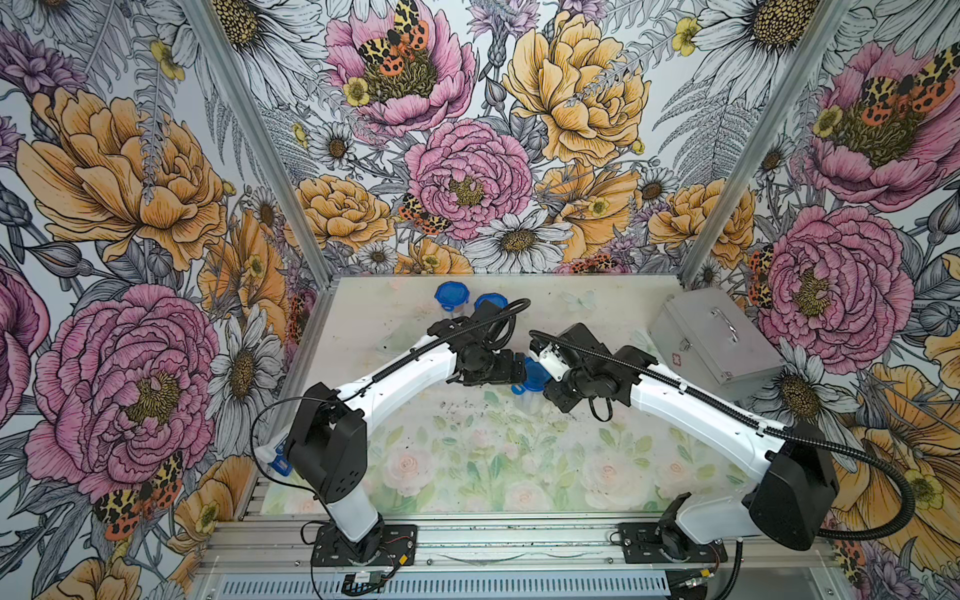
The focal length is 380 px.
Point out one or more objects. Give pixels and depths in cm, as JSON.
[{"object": "blue lid on cup", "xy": [450, 294], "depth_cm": 100.9}, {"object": "silver metal case", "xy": [705, 328], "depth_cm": 91.4}]
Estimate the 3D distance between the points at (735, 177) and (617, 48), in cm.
46.7
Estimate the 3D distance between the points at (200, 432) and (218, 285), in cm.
29.1
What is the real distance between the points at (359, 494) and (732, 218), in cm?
111.9
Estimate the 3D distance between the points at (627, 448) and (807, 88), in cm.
86.9
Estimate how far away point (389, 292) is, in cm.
121.2
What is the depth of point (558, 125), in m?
0.912
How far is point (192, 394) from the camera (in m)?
0.720
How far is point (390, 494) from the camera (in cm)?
81.7
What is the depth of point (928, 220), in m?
0.585
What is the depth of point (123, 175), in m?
0.584
